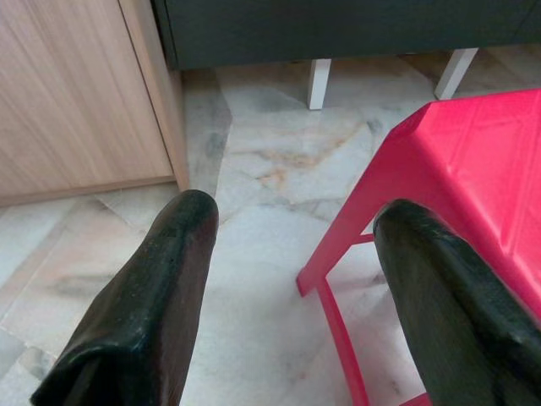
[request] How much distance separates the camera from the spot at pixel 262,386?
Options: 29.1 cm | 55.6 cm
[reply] 55.6 cm
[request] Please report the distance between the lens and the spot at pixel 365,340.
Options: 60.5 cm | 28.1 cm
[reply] 60.5 cm
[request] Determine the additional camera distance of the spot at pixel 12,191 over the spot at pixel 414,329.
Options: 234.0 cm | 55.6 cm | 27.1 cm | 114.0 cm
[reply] 55.6 cm
